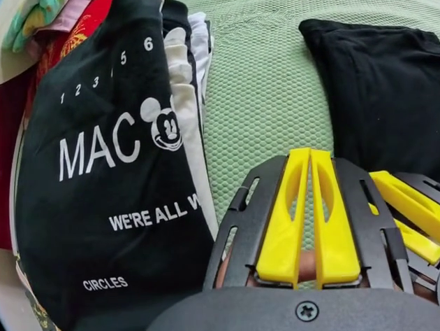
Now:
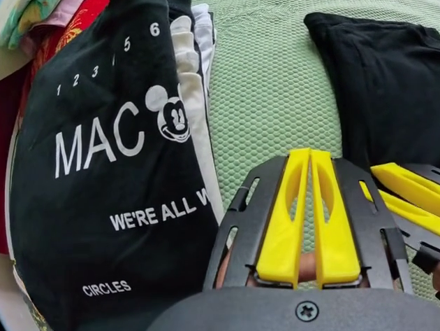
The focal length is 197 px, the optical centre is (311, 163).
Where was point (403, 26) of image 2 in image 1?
[400, 31]
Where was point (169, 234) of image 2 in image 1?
[162, 236]
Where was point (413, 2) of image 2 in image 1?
[412, 5]
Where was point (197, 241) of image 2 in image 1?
[188, 243]
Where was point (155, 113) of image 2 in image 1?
[149, 123]
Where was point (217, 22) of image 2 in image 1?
[215, 29]
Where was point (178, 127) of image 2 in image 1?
[170, 137]
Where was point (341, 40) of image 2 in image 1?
[334, 47]
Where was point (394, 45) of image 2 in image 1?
[389, 51]
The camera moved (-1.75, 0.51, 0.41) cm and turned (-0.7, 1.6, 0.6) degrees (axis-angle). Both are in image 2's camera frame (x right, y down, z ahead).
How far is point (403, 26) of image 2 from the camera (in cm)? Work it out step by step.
Same point in image 1: (400, 31)
Lens distortion: too large to triangulate
Depth by eye ~ 28.0 cm
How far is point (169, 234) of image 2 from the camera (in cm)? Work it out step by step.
Same point in image 1: (162, 236)
Lens distortion: too large to triangulate
Depth by eye ~ 13.1 cm
